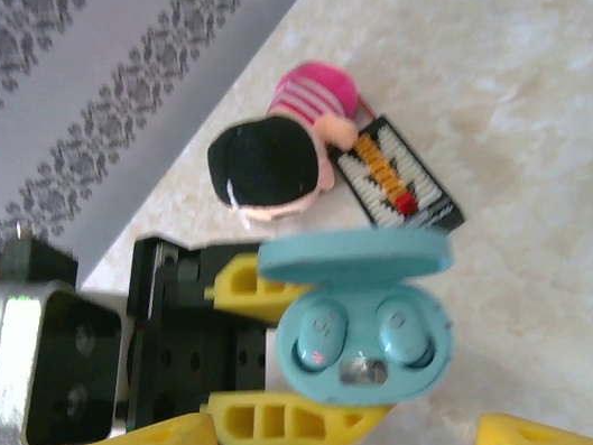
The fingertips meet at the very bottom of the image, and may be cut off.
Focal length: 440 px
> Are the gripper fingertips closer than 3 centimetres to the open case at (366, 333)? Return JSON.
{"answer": false}
